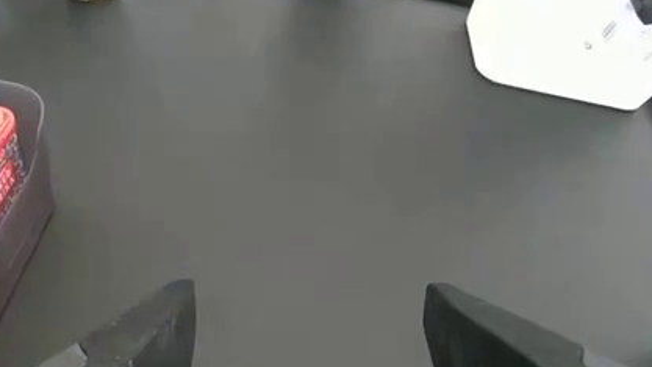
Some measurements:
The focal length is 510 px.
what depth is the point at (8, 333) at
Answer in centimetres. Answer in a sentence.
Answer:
Seen from the camera, the point at (8, 333) lies at a depth of 26.4 cm.
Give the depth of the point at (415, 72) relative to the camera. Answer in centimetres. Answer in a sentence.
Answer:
Judging by eye, the point at (415, 72) is 52.8 cm from the camera.
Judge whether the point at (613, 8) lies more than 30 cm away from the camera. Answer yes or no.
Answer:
Yes.
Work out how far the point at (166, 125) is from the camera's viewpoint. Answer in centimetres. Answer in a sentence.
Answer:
In camera coordinates, the point at (166, 125) has a depth of 40.0 cm.
